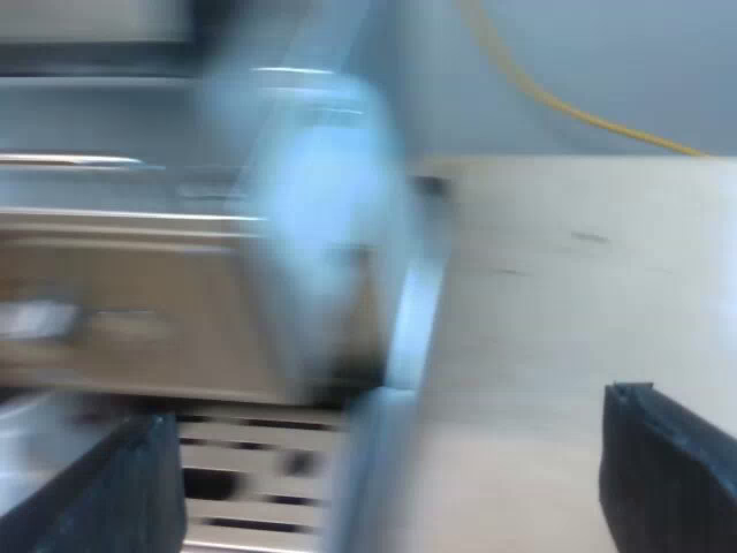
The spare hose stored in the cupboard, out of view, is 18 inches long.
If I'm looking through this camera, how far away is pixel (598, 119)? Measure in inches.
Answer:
~27.2 inches
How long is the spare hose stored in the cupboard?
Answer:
The spare hose is 18 inches long.
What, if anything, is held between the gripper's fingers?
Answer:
Nothing clearly visible
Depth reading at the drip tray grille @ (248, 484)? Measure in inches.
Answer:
~16.7 inches
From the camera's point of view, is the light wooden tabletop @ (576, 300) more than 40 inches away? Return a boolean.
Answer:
False
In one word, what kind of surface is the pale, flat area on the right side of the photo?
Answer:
Tabletop
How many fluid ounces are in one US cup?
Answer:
8 fluid ounces
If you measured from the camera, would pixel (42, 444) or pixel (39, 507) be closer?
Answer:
Pixel (39, 507)
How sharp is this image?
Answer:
The image is quite blurry, with smeared edges over much of it.
